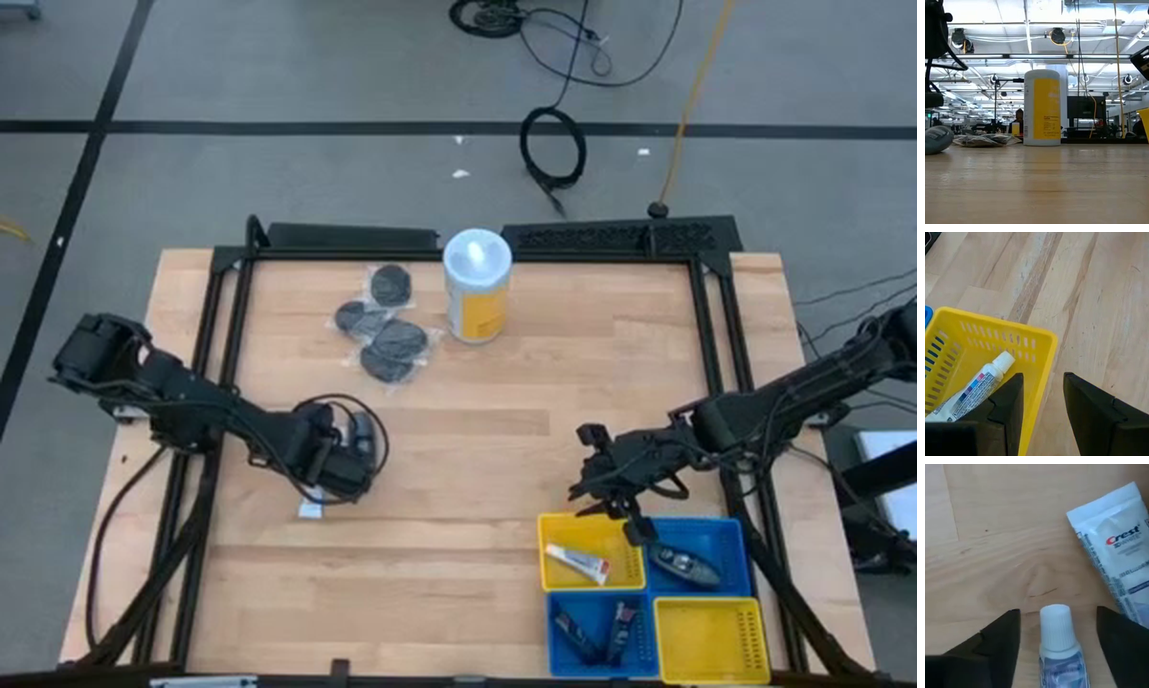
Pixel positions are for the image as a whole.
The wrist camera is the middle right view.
Test item: indicate whether the white toothpaste tube at column 969, row 396 is located left or right of the gripper.

I'd say left.

How far is the yellow basket at column 1037, row 342 from the end of the gripper fingers?

That's about 6.8 centimeters.

how far forward along the gripper's pointing direction is the white toothpaste tube at column 969, row 396 relative to the finger tips

6.0 centimeters ahead.

To center the gripper's aim on the white toothpaste tube at column 969, row 396, which vertical direction in the camera picture?

I'd say down.

